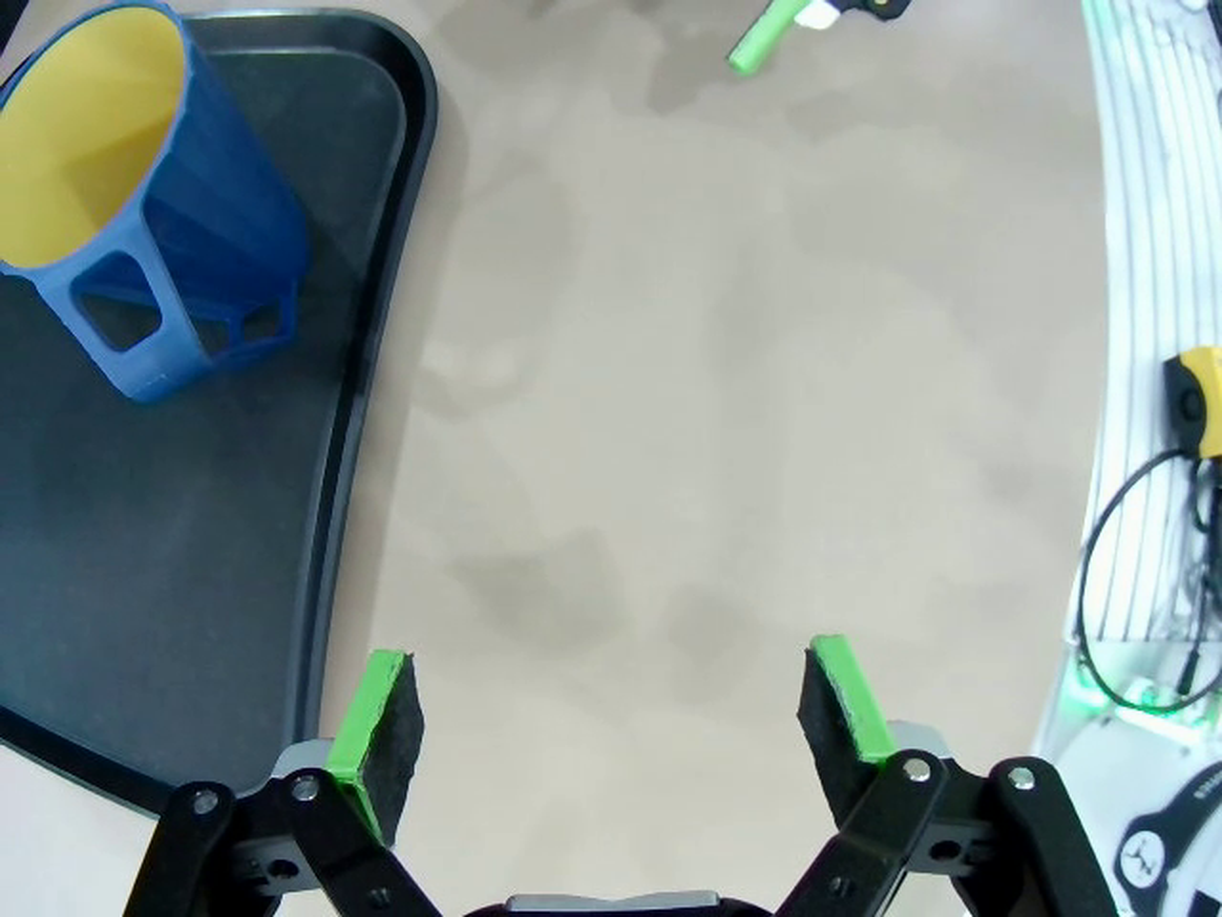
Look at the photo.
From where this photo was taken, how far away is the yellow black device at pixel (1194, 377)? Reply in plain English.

37.6 cm or so.

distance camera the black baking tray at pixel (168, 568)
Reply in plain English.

The depth is 23.5 cm.

